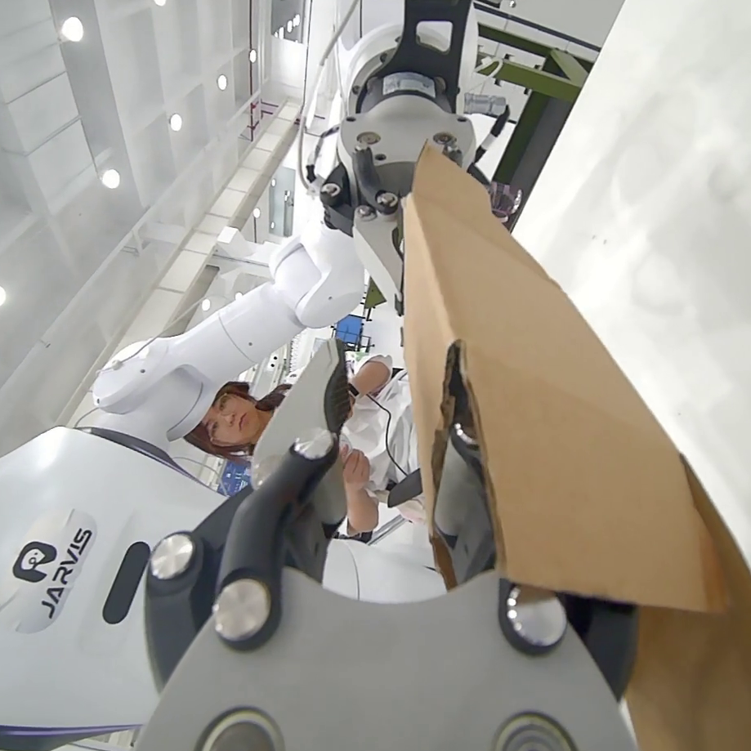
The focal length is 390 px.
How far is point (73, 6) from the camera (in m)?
3.411
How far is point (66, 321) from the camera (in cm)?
400.0
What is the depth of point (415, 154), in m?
0.188
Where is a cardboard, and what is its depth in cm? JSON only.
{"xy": [597, 506], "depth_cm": 7.1}
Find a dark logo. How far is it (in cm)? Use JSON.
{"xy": [34, 554], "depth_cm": 29.9}
